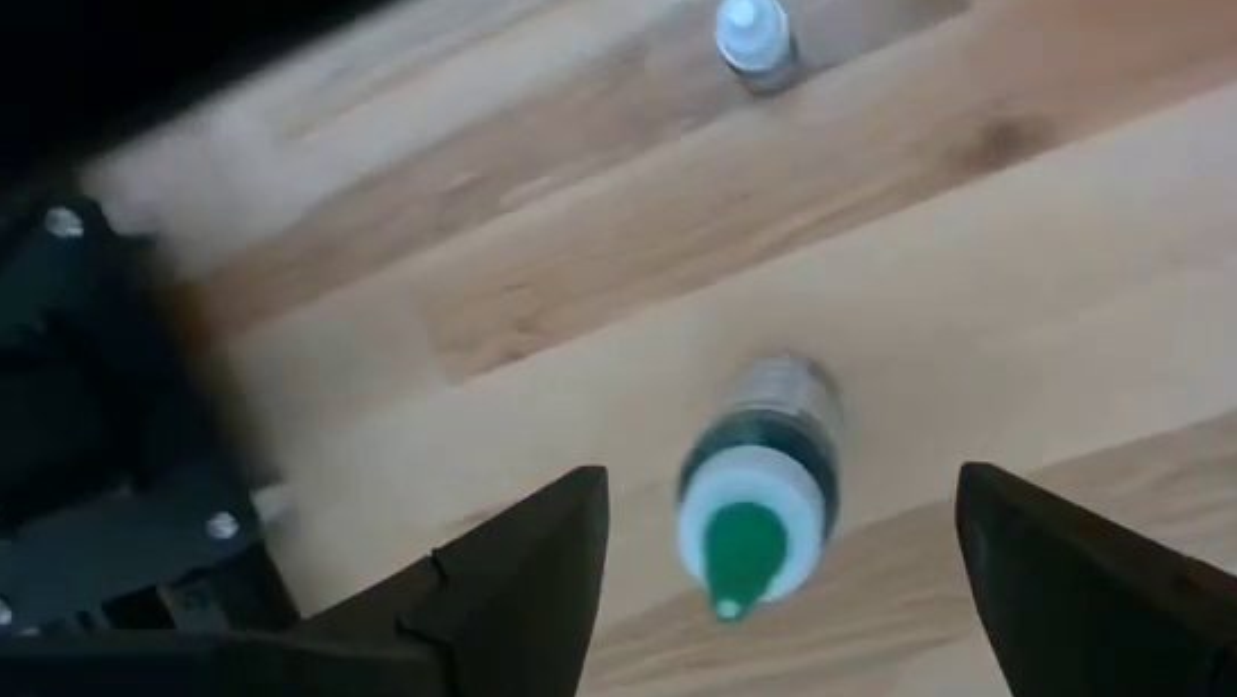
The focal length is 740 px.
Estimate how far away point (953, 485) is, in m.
0.23
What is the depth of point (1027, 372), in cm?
22.0
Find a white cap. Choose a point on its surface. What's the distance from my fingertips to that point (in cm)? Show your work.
Where the fingertips would meet: at (790, 502), depth ≈ 11.0 cm
White cap: at (754, 30), depth ≈ 17.6 cm
Ahead = object depth − fingertip depth = 17.6 − 11.0 = 6.6 cm
Right of the fingertips ≈ -0.2 cm
Down from the fingertips ≈ -10.2 cm
Total distance = √(ahead² + right² + down²) = √(6.6² + (-0.2)² + (-10.2)²) = 12.2 cm
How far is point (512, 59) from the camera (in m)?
0.23
